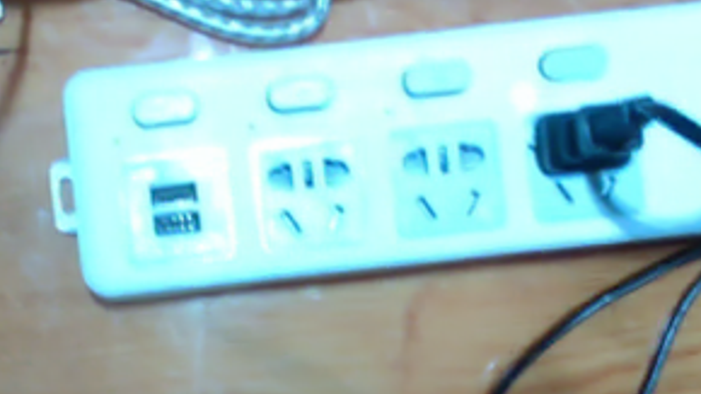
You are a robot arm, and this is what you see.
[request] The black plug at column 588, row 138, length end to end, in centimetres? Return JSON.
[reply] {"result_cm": 3.3}
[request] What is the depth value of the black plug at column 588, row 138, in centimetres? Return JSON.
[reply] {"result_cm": 31.4}
